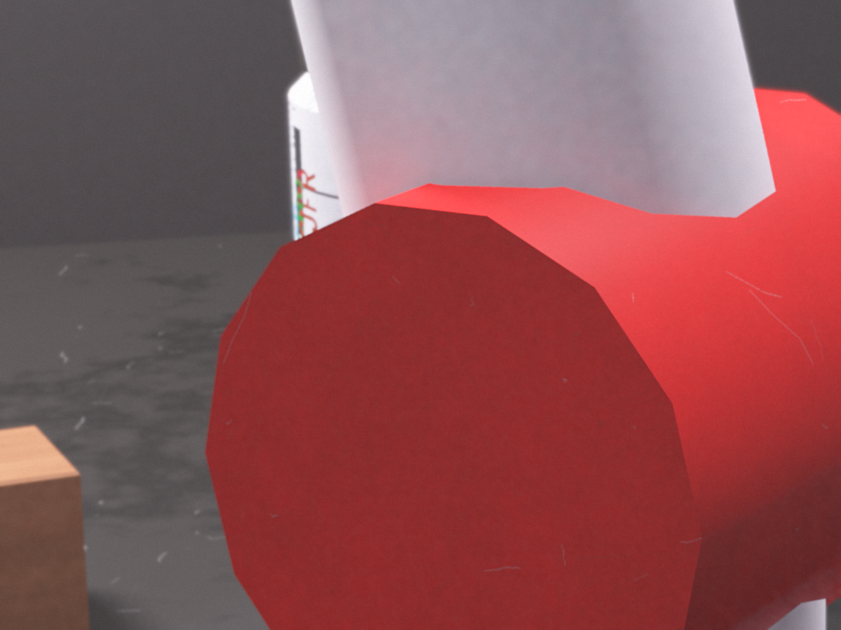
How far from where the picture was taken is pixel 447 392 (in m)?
0.490

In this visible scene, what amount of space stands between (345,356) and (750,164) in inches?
2.64

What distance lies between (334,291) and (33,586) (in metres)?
0.291

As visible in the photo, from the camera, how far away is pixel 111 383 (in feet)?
3.199

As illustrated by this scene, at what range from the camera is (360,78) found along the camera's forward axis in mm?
505

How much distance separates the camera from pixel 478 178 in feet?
1.631

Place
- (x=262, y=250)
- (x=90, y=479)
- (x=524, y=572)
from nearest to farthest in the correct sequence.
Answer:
(x=524, y=572), (x=90, y=479), (x=262, y=250)

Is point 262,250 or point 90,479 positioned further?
point 262,250

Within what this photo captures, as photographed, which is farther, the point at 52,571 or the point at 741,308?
the point at 52,571

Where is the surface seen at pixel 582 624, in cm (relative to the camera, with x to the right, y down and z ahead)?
(2.3, 4.3, 48.6)

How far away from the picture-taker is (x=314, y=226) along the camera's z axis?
78.1 centimetres

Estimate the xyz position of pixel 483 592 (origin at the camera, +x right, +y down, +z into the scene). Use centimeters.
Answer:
(0.9, 4.0, 49.5)

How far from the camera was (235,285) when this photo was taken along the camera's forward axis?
1.075 meters

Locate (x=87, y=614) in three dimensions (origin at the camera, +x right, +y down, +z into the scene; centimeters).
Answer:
(-7.5, 6.7, 77.7)

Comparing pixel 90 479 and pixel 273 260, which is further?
pixel 90 479

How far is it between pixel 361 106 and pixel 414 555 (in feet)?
0.216

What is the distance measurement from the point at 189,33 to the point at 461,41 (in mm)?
772

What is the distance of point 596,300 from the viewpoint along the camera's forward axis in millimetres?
472

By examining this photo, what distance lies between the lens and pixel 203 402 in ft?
3.128

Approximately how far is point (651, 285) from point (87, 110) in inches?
31.42

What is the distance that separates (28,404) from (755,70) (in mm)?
421

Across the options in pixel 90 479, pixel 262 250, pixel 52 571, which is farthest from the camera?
pixel 262 250

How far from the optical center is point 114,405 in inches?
37.54
